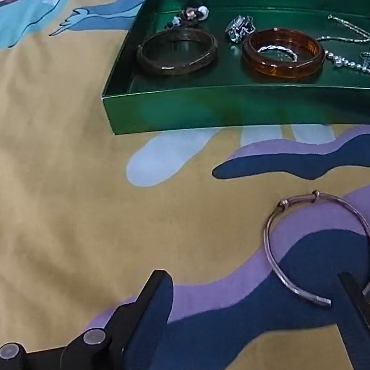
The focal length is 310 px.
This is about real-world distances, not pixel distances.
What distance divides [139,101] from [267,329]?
15.5cm

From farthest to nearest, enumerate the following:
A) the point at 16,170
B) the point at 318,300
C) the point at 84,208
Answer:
1. the point at 16,170
2. the point at 84,208
3. the point at 318,300

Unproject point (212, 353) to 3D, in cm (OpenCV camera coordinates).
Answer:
(0.9, 7.9, 13.0)

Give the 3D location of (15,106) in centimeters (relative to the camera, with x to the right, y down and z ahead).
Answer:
(-17.3, -7.6, 26.7)

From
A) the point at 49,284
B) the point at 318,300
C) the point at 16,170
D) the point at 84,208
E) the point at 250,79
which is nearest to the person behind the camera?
the point at 318,300

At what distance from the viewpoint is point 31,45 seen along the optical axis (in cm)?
34.8

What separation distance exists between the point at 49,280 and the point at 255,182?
0.137 m

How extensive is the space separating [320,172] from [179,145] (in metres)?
0.093

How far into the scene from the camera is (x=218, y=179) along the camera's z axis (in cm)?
18.5

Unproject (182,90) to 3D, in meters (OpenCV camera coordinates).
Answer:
(-0.003, -0.059, 0.190)

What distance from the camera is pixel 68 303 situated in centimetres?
15.6

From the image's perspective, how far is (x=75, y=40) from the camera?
32.8 cm

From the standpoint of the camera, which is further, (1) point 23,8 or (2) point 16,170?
(1) point 23,8

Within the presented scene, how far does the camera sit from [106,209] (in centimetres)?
18.7

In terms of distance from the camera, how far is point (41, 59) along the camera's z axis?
1.039ft

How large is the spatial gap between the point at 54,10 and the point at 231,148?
1.449ft

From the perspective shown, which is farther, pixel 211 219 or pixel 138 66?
pixel 138 66

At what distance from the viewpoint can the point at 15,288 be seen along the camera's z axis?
0.164 metres

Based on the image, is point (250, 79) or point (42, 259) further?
point (250, 79)

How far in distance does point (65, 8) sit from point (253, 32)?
34.1 centimetres

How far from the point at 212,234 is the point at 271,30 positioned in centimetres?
21.4

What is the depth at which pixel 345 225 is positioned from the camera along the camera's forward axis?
0.517ft

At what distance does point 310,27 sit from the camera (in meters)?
0.296
